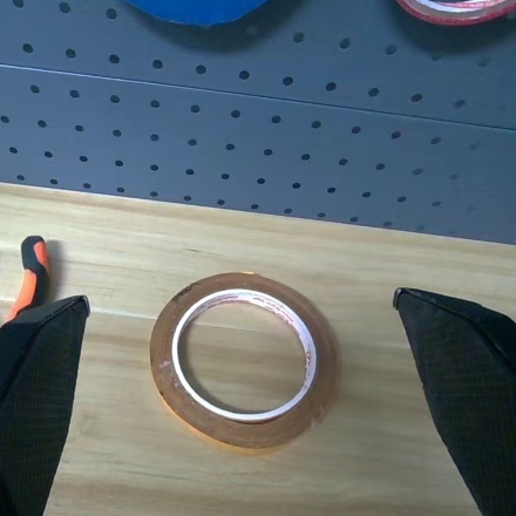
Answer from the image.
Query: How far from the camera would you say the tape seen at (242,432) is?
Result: 0.230 metres
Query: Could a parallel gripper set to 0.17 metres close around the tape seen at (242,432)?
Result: yes
